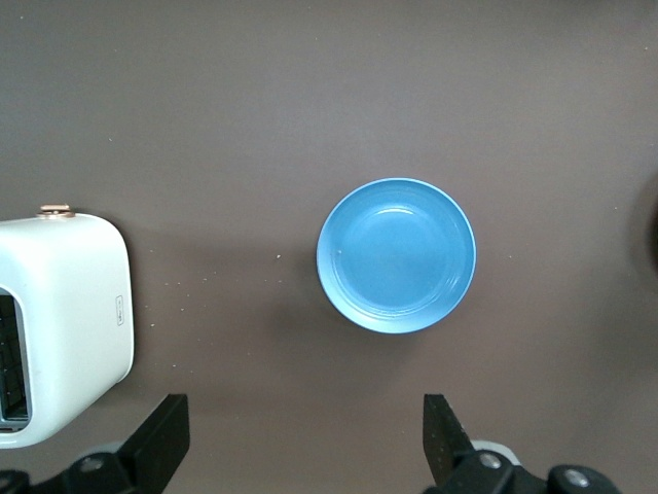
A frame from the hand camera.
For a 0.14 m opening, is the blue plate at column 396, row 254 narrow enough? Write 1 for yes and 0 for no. 0
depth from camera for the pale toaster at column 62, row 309 Looks like 39.0 cm.
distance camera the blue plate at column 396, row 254 Roughly 51.5 cm from the viewpoint.
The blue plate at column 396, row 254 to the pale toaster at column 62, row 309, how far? Close to 37.5 cm.
